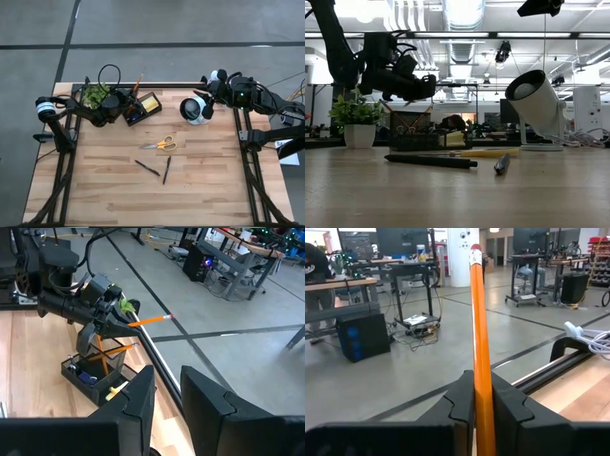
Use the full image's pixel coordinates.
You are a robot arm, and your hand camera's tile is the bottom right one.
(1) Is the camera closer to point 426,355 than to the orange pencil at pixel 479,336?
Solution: no
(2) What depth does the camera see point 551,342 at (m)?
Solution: 2.182 m
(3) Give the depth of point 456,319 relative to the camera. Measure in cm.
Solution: 304.6 cm
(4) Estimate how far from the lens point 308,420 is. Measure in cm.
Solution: 145.4 cm
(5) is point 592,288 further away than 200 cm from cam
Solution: yes
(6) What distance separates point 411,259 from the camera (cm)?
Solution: 243.6 cm
